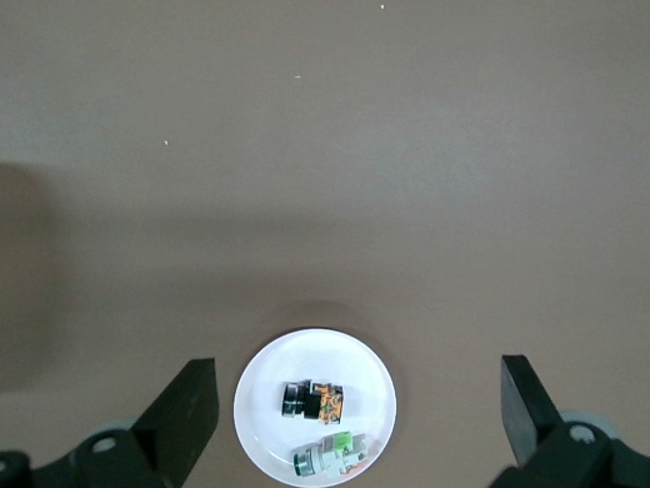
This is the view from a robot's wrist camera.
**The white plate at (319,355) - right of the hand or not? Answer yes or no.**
no

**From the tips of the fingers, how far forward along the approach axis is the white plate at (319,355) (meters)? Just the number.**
0.379

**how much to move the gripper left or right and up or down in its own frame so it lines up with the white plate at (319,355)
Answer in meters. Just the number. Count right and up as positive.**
[-0.068, -0.178]

